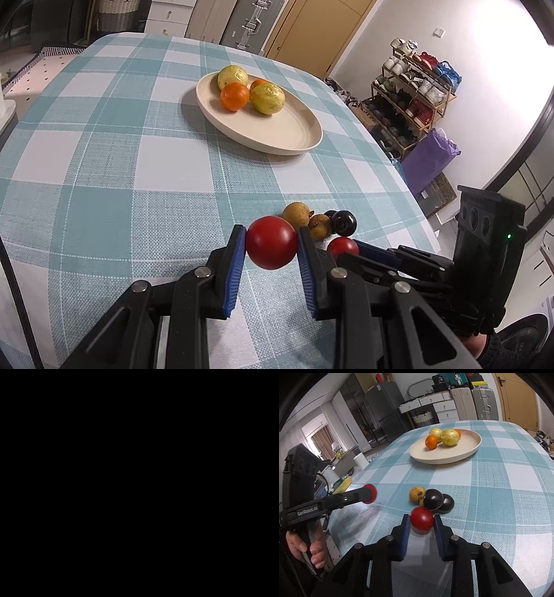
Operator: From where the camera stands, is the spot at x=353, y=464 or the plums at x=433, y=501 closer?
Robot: Closer: the plums at x=433, y=501
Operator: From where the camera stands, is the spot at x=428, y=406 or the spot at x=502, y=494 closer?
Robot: Closer: the spot at x=502, y=494
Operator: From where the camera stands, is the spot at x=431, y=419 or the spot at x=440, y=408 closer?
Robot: Closer: the spot at x=440, y=408
